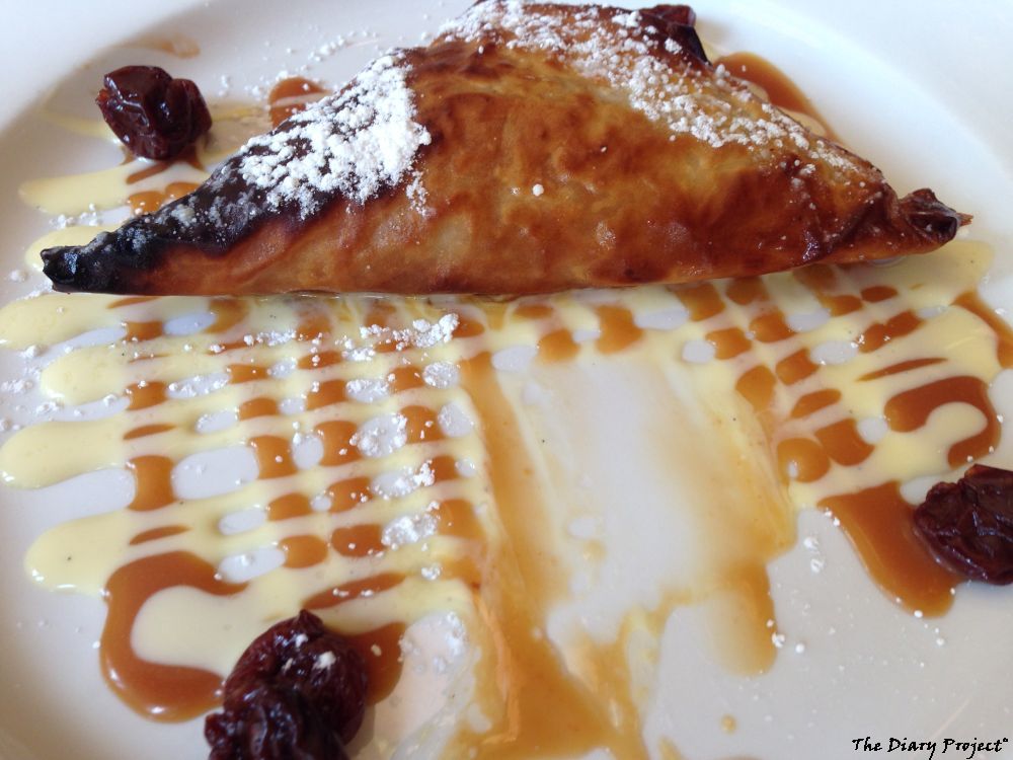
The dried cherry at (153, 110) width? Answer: 0.014m wide.
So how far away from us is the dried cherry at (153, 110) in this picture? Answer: Close to 0.193m.
